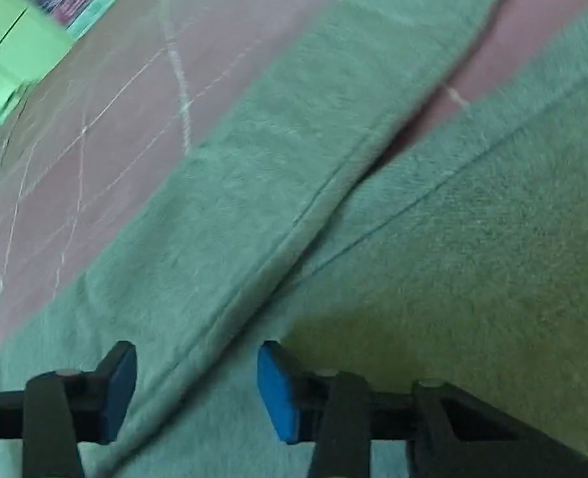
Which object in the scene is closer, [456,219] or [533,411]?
[533,411]

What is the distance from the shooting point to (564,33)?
0.462 feet

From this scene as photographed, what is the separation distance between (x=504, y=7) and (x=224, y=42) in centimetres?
26.0

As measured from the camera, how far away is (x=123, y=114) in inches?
17.59

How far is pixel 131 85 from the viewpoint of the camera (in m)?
0.485

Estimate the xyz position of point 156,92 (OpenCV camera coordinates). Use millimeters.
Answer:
(-125, -138, 421)

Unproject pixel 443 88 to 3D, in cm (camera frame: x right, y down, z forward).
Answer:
(6.1, -5.8, 17.7)

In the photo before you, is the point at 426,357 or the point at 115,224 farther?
the point at 115,224

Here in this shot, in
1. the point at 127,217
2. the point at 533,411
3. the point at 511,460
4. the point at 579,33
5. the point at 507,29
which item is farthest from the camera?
the point at 127,217

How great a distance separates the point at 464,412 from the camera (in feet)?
0.280

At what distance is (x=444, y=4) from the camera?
0.654 ft

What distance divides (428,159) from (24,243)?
0.453m

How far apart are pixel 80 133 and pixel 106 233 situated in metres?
0.244

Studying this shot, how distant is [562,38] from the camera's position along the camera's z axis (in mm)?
141

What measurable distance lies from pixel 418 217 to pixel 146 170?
0.256 metres

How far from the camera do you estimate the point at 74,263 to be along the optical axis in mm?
343

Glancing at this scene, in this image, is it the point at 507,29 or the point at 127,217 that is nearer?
the point at 507,29

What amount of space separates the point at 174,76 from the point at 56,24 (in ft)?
4.961

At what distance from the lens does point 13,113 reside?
47.12 inches

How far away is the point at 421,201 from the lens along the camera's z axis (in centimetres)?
14.0

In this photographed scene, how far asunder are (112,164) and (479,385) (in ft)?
1.206

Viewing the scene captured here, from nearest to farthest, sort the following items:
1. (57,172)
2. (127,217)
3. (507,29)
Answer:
(507,29) → (127,217) → (57,172)

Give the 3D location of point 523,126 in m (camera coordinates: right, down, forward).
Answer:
(0.075, -0.035, 0.139)
